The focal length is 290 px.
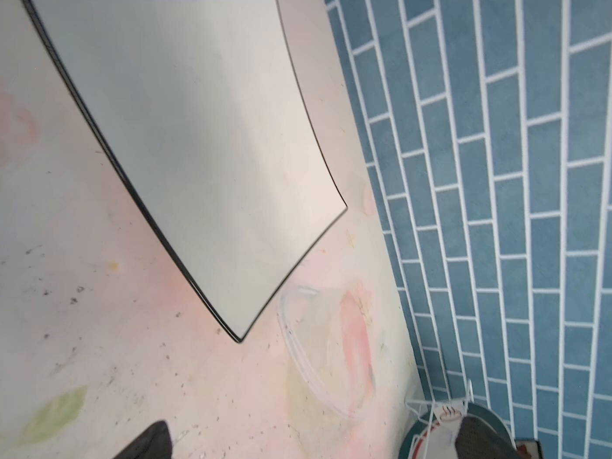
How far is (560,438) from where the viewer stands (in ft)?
1.771

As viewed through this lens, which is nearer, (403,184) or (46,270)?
(46,270)

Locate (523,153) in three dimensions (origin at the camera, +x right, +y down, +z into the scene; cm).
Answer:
(28.6, -9.2, 38.6)

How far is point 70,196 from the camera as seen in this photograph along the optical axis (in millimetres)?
169

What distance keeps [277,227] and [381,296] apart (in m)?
0.273

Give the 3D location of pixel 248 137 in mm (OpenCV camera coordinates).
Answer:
(-53, -78, 280)

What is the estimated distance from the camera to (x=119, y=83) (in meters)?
0.195

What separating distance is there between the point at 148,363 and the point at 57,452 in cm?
5.6

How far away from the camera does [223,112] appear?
0.856 ft

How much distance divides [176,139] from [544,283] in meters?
0.529

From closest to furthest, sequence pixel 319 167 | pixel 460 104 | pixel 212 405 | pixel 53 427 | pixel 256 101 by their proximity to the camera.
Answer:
pixel 53 427, pixel 212 405, pixel 256 101, pixel 319 167, pixel 460 104

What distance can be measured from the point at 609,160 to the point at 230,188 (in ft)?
1.431

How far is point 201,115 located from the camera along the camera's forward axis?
0.243 m

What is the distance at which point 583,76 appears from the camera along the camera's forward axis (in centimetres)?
33.1

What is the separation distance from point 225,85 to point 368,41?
0.864ft

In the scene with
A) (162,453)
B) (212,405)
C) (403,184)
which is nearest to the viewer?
(162,453)

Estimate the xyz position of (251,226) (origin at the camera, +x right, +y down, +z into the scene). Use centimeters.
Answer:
(-5.0, -0.1, 27.2)

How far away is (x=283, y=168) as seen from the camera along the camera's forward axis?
31.6 cm

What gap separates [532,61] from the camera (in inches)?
13.75

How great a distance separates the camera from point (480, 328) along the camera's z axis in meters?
0.531

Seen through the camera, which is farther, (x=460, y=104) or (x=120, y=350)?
(x=460, y=104)

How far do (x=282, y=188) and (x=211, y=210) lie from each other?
0.091m
